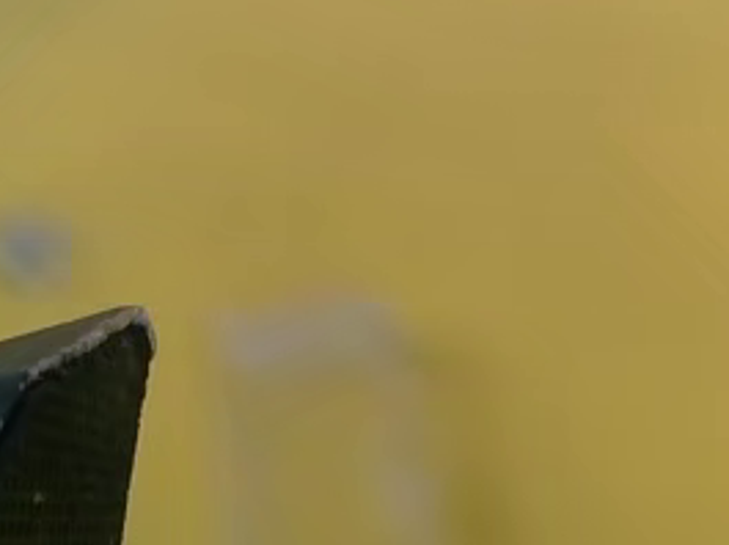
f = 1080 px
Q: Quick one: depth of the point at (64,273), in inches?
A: 9.7 inches.
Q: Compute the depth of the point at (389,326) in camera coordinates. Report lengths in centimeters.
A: 22.3 centimeters.
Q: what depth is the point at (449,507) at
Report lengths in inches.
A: 7.6 inches.
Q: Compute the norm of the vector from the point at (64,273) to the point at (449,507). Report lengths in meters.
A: 0.106 meters.
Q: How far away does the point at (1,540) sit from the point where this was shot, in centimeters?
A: 6.9 centimeters.
